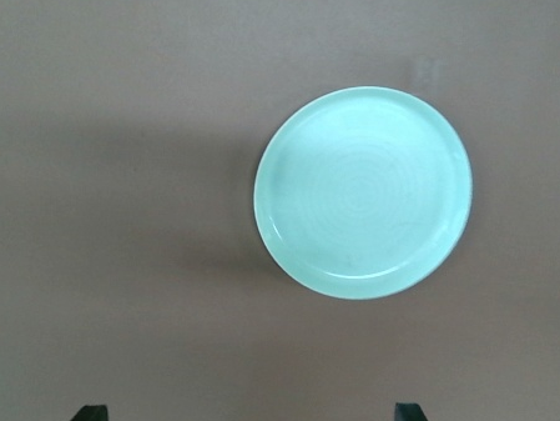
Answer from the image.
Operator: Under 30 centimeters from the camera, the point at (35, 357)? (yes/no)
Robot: No
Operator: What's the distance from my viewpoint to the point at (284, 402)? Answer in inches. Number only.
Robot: 18.8
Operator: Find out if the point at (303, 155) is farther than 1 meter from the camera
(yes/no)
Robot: No
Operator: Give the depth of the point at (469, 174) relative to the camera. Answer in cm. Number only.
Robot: 40.7
